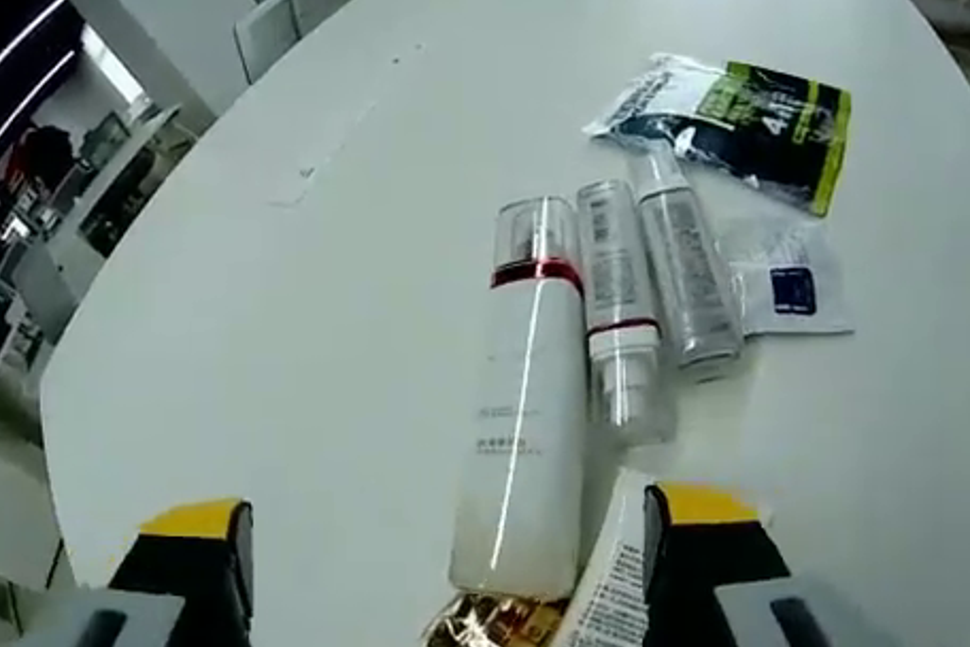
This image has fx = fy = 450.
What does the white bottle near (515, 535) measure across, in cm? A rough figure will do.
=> Approx. 4 cm.
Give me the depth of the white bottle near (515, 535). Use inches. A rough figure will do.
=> Approx. 5 in.
